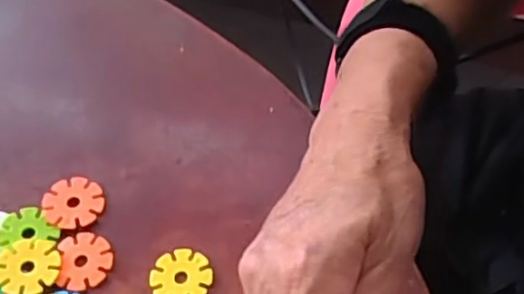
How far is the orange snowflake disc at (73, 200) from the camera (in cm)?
35.9
